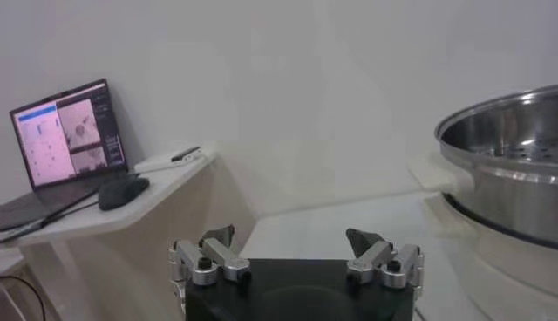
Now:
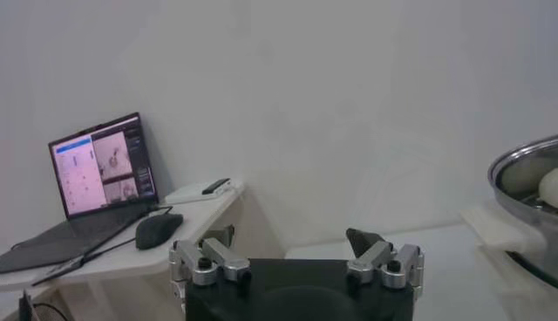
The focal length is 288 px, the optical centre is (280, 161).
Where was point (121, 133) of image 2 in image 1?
[88, 101]
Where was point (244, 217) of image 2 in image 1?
[215, 187]
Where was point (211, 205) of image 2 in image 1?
[179, 171]
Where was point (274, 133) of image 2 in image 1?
[244, 102]
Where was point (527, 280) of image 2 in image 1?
[459, 221]
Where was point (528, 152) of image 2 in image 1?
[475, 111]
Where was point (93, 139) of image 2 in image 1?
[58, 106]
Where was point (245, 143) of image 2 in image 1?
[215, 111]
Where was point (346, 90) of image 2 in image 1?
[315, 58]
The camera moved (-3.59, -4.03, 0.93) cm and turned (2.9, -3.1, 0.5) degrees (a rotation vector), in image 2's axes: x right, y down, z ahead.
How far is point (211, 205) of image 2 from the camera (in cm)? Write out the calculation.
Match in image 1: (179, 171)
Lens distortion: small
With the camera's turn undone = (179, 171) rotated by (-2.9, 3.1, -0.5) degrees = (196, 186)
Parallax in y = 186 - 205 = -19 px
Pixels from centre = 186 - 161 = 25 px
Depth = (focal length * move down - pixels from centre * move ahead) / parallax = (288 * (-4.03) - 25 * 0.93) / (-19) = (-1160.64 - 23.25) / (-19) = -1183.89 / (-19) = 62.3 cm
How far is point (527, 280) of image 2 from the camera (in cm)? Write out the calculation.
Match in image 1: (459, 221)
Lens distortion: small
With the camera's turn undone = (459, 221) rotated by (-2.9, 3.1, -0.5) degrees = (484, 237)
Parallax in x = 484 - 527 = -43 px
Pixels from centre = 484 - 280 = 204 px
Depth = (focal length * move right - pixels from centre * move ahead) / parallax = (288 * (-3.59) - 204 * 0.93) / (-43) = (-1033.92 - 189.72) / (-43) = -1223.64 / (-43) = 28.5 cm
